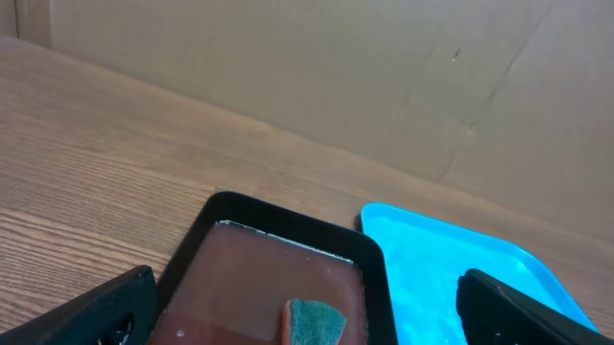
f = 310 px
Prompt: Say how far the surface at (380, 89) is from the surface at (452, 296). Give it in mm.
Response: Approximately 349 millimeters

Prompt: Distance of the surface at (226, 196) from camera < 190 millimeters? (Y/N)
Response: N

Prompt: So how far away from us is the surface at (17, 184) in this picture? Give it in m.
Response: Approximately 0.293 meters

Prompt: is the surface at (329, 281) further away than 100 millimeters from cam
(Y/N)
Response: Y

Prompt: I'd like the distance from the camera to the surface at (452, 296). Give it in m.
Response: Approximately 0.364 meters

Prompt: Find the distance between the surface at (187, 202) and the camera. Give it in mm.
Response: Approximately 352 millimeters

